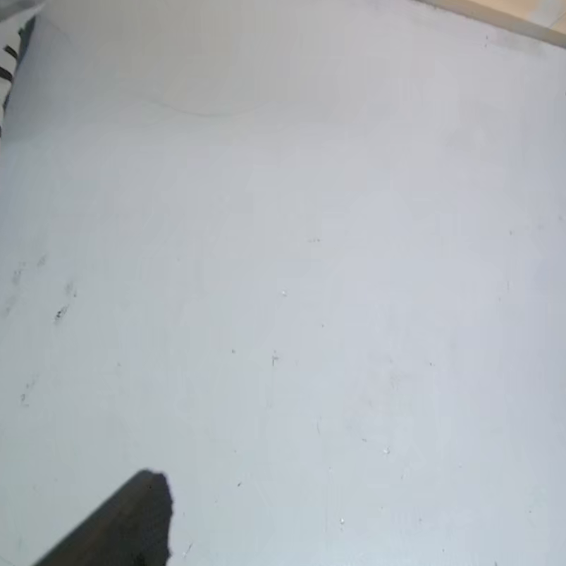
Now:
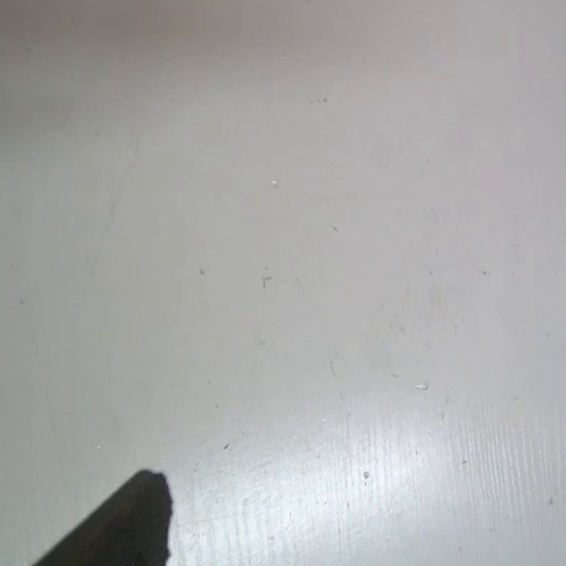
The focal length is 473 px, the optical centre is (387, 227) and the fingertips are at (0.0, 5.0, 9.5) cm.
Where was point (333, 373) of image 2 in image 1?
[318, 433]
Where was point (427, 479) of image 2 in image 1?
[391, 532]
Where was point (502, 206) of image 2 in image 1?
[442, 317]
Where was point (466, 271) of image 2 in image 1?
[417, 362]
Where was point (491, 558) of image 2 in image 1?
out of view
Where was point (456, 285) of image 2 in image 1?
[410, 373]
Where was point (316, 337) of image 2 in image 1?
[307, 403]
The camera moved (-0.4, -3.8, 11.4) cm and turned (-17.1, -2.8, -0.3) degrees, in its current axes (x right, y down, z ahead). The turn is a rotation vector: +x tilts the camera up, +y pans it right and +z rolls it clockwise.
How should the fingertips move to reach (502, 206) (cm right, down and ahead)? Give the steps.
In image 1: (442, 317)
Lens distortion: small
Corrected for the turn = (442, 317) rotated by (17.1, 2.8, 0.3) degrees = (465, 175)
Disparity in x = 465 - 502 = -37 px
Pixels from centre = 465 - 387 = 78 px
Depth = (focal length * move right - pixels from centre * move ahead) / disparity = (473 * (-0.4) - 78 * 11.4) / (-37) = (-189.2 - 889.2) / (-37) = -1078.4 / (-37) = 29.1 cm
Right of the camera = (x - centre x) * depth / focal length = (502 - 387) * 29.1 / 473 = 7.1 cm
Down from the camera = (y - centre y) * depth / focal length = (206 - 227) * 29.1 / 473 = -1.3 cm
From the fingertips = (right, down, depth) - fingertips = (7.1, -1.3, 29.1) - (0.0, 5.0, 9.5) = (7.1, -6.3, 19.6) cm
Between the fingers? no
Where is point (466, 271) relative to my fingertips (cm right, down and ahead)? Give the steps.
In image 1: (417, 362)
Lens distortion: small, but non-square pixels can throw off triangulation
Depth by eye: about 27.7 cm
Right of the camera: about 4.6 cm
Down from the camera: about 2.4 cm
From the fingertips = (right, down, depth) - fingertips = (4.6, 2.4, 27.7) - (0.0, 5.0, 9.5) = (4.6, -2.6, 18.2) cm
Between the fingers? no
